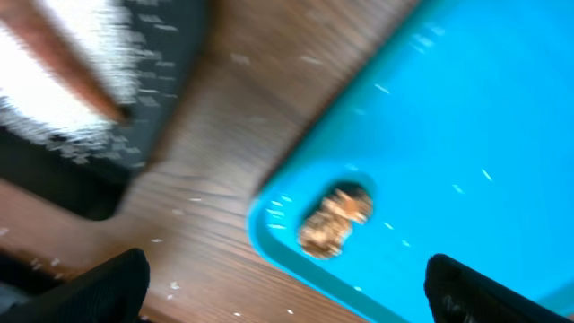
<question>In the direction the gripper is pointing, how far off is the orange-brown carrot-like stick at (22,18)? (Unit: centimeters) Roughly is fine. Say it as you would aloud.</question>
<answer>Thirteen centimetres</answer>
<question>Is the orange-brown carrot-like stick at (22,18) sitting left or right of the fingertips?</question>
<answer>Left</answer>
